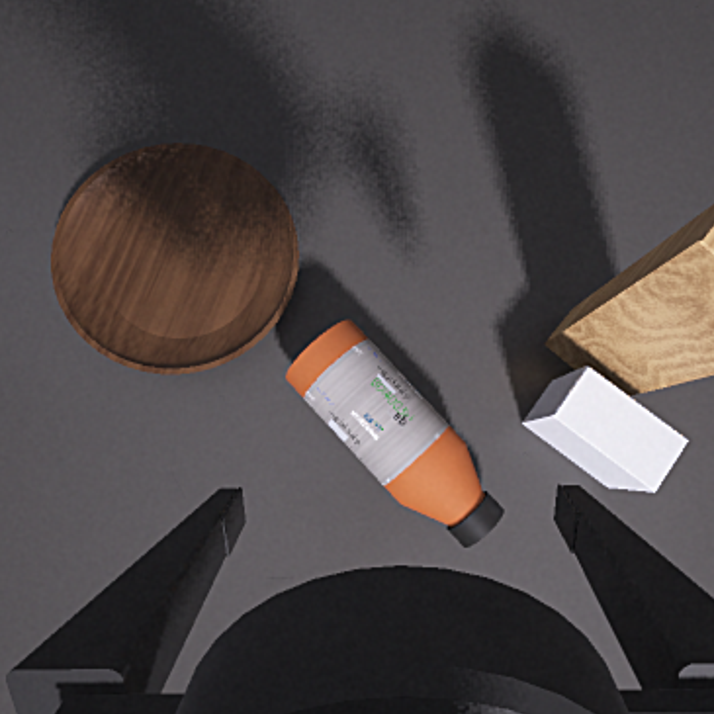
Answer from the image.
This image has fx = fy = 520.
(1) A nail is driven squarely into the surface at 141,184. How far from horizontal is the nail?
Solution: 71°.
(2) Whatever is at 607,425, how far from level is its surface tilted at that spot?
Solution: 0°.
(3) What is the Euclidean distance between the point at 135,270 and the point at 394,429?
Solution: 7.3 inches.
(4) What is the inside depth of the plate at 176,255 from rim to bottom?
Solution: 0.4 inches.
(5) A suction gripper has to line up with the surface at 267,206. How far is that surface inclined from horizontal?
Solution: 25°.
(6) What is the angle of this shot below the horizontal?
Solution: 78°.
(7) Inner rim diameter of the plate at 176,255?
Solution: 5.3 inches.
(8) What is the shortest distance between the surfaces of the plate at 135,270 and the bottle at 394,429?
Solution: 1.2 inches.
